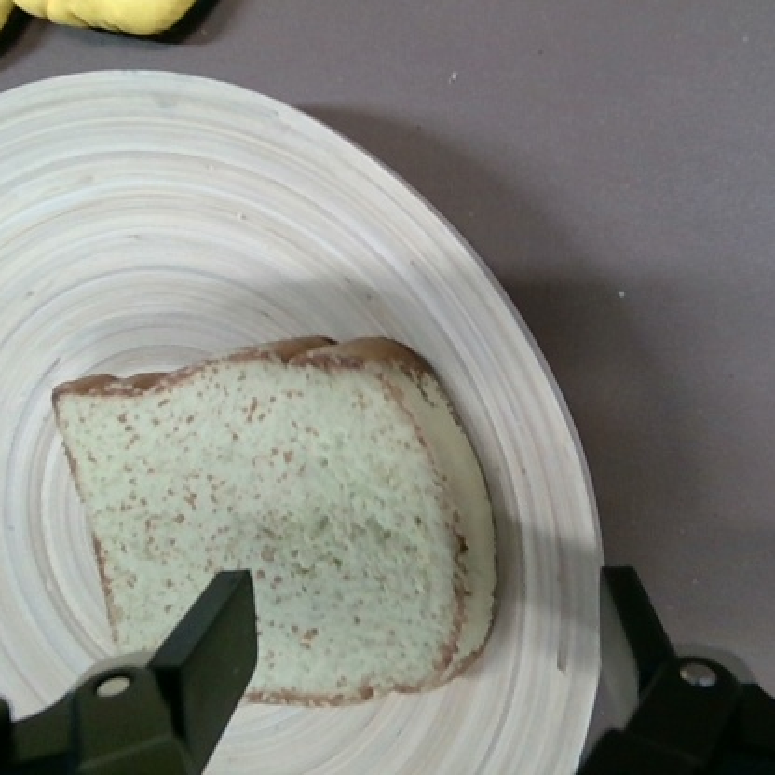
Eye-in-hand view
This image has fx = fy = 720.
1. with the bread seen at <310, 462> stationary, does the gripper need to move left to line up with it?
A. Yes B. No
A.
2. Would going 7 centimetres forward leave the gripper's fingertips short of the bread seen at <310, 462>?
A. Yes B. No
B.
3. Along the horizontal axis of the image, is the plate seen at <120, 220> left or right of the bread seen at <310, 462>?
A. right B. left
B.
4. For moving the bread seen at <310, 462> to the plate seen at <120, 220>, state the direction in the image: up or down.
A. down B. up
B.
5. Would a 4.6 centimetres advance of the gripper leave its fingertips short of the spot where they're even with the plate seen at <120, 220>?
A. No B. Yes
B.
